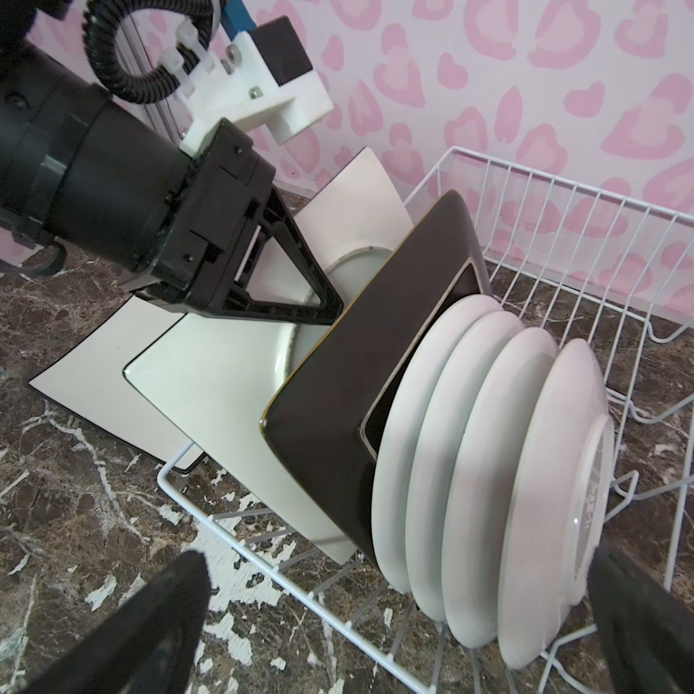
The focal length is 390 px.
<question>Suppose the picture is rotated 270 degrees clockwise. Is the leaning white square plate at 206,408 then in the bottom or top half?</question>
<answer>bottom</answer>
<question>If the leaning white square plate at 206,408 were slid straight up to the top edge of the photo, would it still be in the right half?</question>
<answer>no</answer>
